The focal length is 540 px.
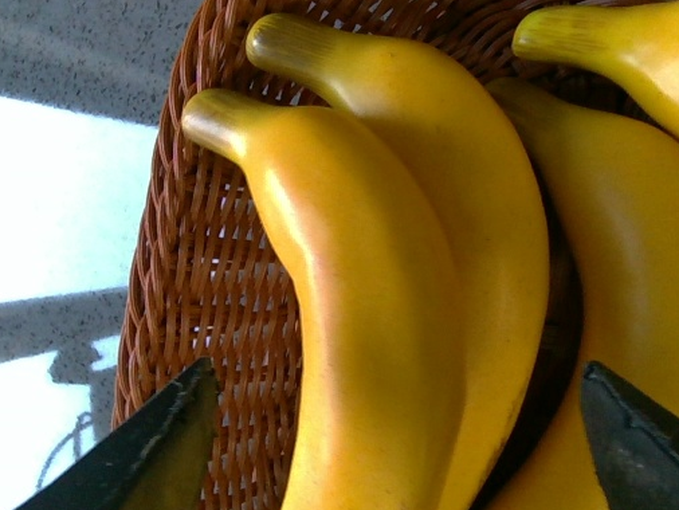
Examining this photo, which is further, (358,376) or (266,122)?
(266,122)

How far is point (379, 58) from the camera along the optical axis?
13.5cm

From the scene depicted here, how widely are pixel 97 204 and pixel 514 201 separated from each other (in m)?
0.218

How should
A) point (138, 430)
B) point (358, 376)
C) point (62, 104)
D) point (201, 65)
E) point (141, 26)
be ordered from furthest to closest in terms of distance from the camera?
point (62, 104) → point (141, 26) → point (201, 65) → point (358, 376) → point (138, 430)

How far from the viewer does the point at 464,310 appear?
123 mm

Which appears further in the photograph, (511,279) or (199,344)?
(199,344)

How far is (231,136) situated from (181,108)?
1.36 inches

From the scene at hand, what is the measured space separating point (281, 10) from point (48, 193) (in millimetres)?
193

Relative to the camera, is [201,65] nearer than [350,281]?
No

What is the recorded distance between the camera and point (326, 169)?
4.48 inches

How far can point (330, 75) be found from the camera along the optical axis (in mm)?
140

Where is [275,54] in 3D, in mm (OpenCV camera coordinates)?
(-17, -55, 147)

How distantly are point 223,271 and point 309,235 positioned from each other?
0.078m

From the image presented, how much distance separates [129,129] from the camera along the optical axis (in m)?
0.259

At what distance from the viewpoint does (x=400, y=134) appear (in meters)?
0.128

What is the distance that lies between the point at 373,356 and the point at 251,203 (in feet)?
0.303

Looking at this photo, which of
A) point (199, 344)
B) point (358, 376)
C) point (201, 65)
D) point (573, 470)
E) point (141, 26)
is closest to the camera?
point (358, 376)

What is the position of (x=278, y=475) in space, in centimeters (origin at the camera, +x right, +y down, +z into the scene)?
(-2.4, 8.6, 20.9)

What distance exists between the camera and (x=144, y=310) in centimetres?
17.5

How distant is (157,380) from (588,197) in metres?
0.141

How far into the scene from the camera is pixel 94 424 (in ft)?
0.917

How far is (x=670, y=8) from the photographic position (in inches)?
4.89

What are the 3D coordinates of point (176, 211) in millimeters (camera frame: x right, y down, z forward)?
(-50, -14, 167)
